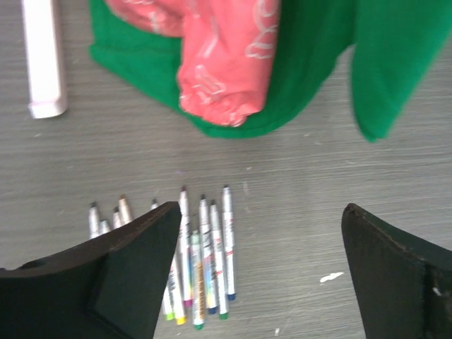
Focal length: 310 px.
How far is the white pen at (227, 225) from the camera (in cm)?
35.6
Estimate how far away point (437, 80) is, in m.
0.44
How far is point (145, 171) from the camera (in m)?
0.36
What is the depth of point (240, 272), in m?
0.36
